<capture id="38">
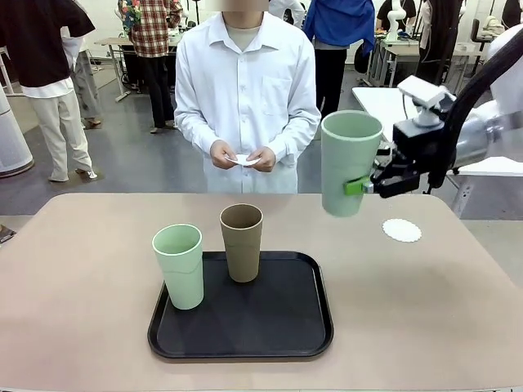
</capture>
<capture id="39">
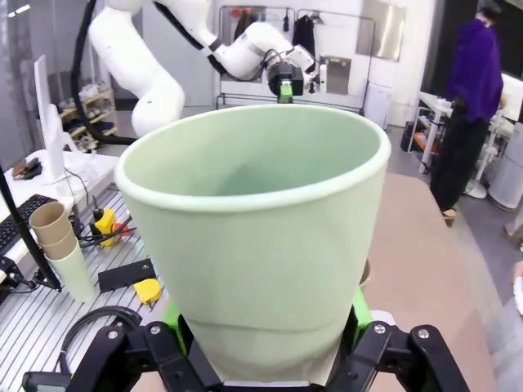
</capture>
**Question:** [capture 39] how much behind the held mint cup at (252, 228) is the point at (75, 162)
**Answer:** Approximately 3.2 feet

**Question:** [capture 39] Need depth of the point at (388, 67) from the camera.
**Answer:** Approximately 11.6 feet

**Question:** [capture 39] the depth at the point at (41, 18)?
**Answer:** Approximately 6.6 feet

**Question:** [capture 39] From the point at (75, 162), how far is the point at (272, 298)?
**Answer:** Approximately 4.0 feet

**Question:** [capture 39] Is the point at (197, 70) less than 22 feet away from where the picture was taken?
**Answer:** Yes

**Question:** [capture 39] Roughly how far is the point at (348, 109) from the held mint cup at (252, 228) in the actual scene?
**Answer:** Approximately 13.9 feet

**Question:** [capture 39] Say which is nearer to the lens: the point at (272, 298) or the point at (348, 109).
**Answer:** The point at (272, 298)

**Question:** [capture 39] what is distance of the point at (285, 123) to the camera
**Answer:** Approximately 0.4 feet

